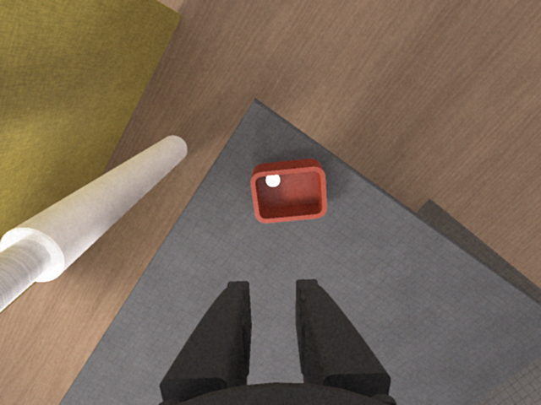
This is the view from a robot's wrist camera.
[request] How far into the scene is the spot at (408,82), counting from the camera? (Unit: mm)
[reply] Estimated at 1006 mm.
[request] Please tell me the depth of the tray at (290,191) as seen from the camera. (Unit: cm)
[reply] Close to 42.9 cm.
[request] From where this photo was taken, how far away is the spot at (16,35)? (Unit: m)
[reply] About 0.434 m.
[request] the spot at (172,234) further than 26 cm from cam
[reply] yep
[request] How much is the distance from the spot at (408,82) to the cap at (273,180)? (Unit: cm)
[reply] Close to 82.6 cm.
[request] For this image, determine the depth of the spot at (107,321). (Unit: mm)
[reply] I'd say 1396 mm.
